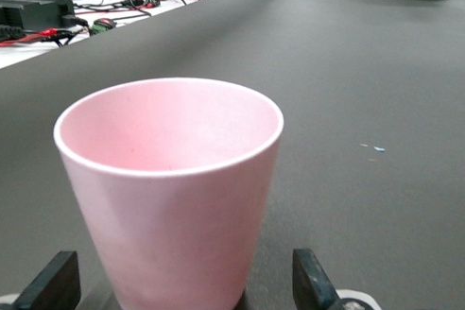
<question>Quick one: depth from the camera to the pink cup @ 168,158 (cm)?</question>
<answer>16.4 centimetres</answer>
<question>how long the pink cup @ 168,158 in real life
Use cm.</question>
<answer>9.8 centimetres</answer>
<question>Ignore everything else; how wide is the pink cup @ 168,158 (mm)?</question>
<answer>64 millimetres</answer>
